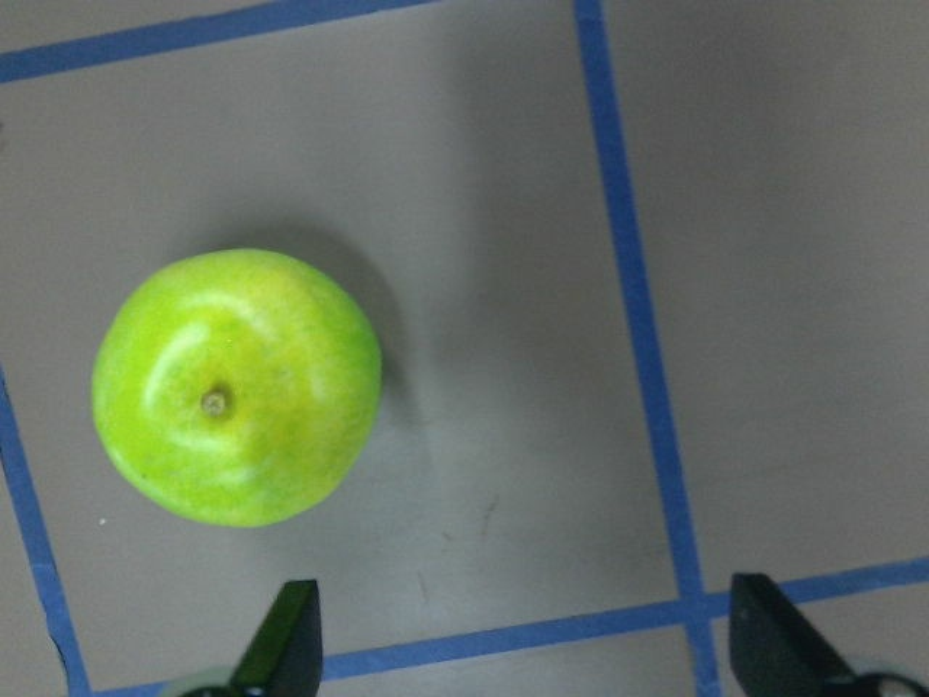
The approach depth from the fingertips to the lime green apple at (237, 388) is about 1.3 inches.
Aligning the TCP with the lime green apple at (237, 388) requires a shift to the left.
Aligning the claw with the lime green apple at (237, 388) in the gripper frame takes 3.1 inches left and 1.7 inches up.
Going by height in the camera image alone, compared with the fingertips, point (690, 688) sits lower.
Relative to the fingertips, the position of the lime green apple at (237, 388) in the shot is higher.
